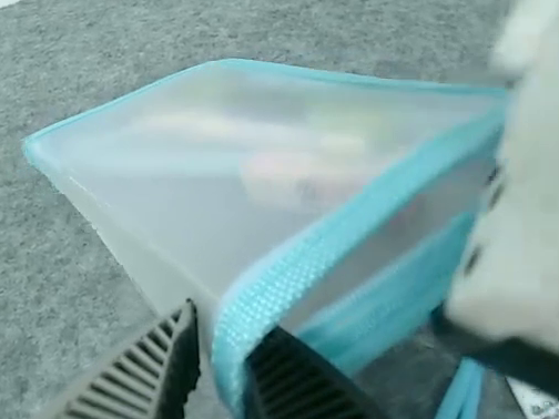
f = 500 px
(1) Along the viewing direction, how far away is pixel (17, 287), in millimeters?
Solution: The depth is 223 millimeters.
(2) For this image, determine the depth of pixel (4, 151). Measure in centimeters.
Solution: Around 27.9 centimeters.
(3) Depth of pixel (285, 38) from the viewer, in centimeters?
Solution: Pixel (285, 38) sits about 31.8 centimeters away.
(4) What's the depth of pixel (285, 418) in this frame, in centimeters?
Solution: Maybe 8.4 centimeters.
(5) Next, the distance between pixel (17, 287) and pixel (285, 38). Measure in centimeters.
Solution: I get 21.1 centimeters.
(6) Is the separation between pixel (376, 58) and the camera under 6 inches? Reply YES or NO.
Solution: NO
